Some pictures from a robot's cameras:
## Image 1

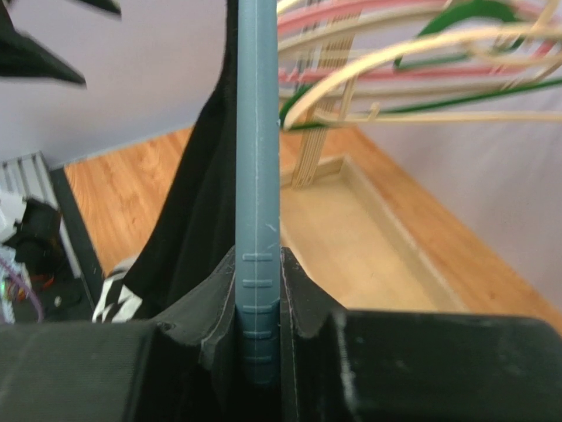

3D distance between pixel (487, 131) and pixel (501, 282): 29.4 cm.
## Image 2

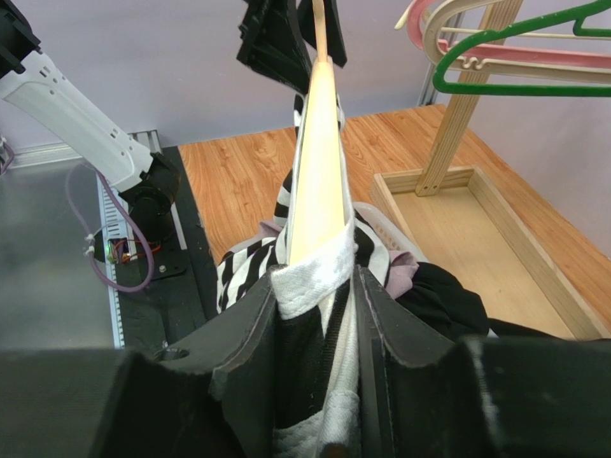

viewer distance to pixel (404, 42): 99.3 cm.
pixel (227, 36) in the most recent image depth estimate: 83.4 cm.
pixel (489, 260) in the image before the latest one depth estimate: 78.7 cm.
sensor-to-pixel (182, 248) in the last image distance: 70.6 cm.
